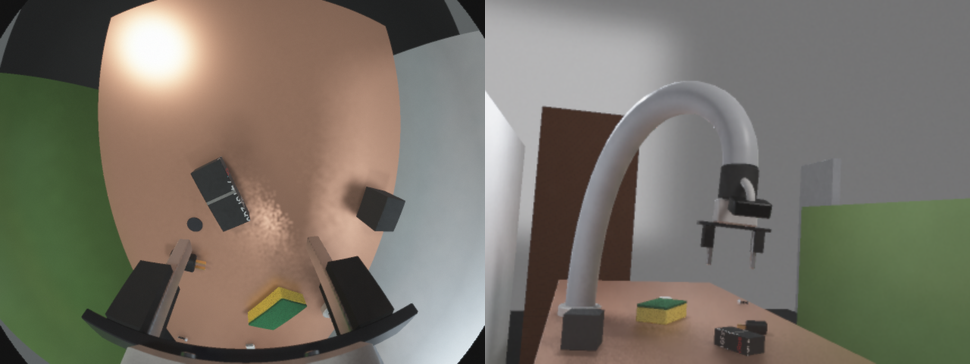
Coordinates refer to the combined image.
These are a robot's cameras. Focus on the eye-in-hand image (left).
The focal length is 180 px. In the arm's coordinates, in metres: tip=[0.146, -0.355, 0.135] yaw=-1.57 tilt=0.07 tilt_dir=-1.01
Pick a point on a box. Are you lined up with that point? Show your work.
Box: at (222, 194)
Where the gripper would land: (241, 182)
Offset right in the image ≈ -0.025 m
Offset up in the image ≈ -0.006 m
Image right, in the arm's axes = (cos(yaw), sin(yaw)) = (cos(-1.57), sin(-1.57)) = (0.001, -1.000)
Image up, in the arm's axes = (-sin(yaw), cos(yaw)) = (1.000, 0.001)
Move = offset right × image right + offset up × image up = -0.025 × (0.001, -1.000) + (-0.006) × (1.000, 0.001) = (-0.006, 0.025) m
New position = tip + move = (0.146, -0.355) + (-0.006, 0.025) = (0.140, -0.330) m
Distance to move = √((-0.006)² + 0.025²) = 0.026 m
Lined up (within 0.02 m)? 0.026 ≥ 0.02, so no
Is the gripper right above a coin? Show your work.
Coin: at (195, 225)
Where the gripper would land: (241, 182)
Offset right in the image ≈ -0.070 m
Offset up in the image ≈ -0.061 m
Image right, in the arm's axes = (cos(yaw), sin(yaw)) = (cos(-1.57), sin(-1.57)) = (0.001, -1.000)
Image up, in the arm's axes = (-sin(yaw), cos(yaw)) = (1.000, 0.001)
Move = offset right × image right + offset up × image up = -0.070 × (0.001, -1.000) + (-0.061) × (1.000, 0.001) = (-0.061, 0.070) m
New position = tip + move = (0.146, -0.355) + (-0.061, 0.070) = (0.085, -0.285) m
Distance to move = √((-0.061)² + 0.070²) = 0.093 m
Lined up (within 0.02 m)? 0.093 ≥ 0.02, so no
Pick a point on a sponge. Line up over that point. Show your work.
Sponge: at (276, 308)
Where the gripper would land: (241, 182)
Offset right in the image ≈ 0.057 m
Offset up in the image ≈ -0.238 m
Image right, in the arm's axes = (cos(yaw), sin(yaw)) = (cos(-1.57), sin(-1.57)) = (0.001, -1.000)
Image up, in the arm's axes = (-sin(yaw), cos(yaw)) = (1.000, 0.001)
Move = offset right × image right + offset up × image up = 0.057 × (0.001, -1.000) + (-0.238) × (1.000, 0.001) = (-0.238, -0.057) m
New position = tip + move = (0.146, -0.355) + (-0.238, -0.057) = (-0.092, -0.412) m
Distance to move = √((-0.238)² + (-0.057)²) = 0.245 m
Lined up before moving (within 0.02 m)? 0.245 ≥ 0.02, so no
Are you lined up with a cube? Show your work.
Cube: at (379, 209)
Where the gripper would land: (241, 182)
Offset right in the image ≈ 0.205 m
Offset up in the image ≈ -0.038 m
Image right, in the arm's axes = (cos(yaw), sin(yaw)) = (cos(-1.57), sin(-1.57)) = (0.001, -1.000)
Image up, in the arm's axes = (-sin(yaw), cos(yaw)) = (1.000, 0.001)
Move = offset right × image right + offset up × image up = 0.205 × (0.001, -1.000) + (-0.038) × (1.000, 0.001) = (-0.038, -0.205) m
New position = tip + move = (0.146, -0.355) + (-0.038, -0.205) = (0.108, -0.560) m
Distance to move = √((-0.038)² + (-0.205)²) = 0.208 m
Lined up (within 0.02 m)? 0.208 ≥ 0.02, so no
